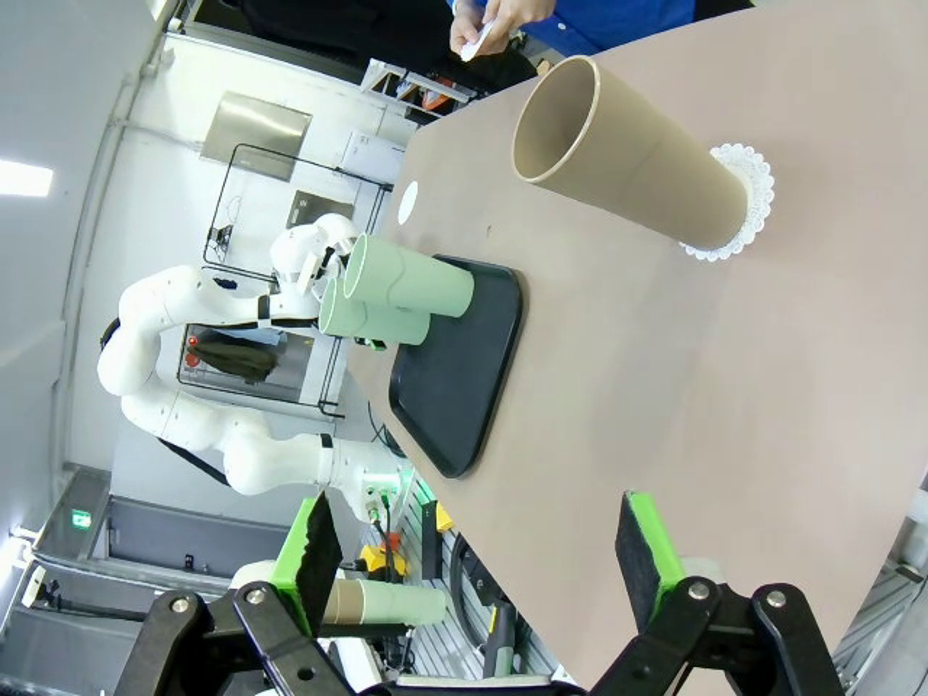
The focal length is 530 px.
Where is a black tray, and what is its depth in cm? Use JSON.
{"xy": [445, 380], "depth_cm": 71.2}
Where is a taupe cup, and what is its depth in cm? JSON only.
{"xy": [590, 144], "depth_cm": 26.2}
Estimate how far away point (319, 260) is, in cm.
86.0
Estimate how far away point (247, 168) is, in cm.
382.0
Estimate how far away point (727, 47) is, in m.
0.360
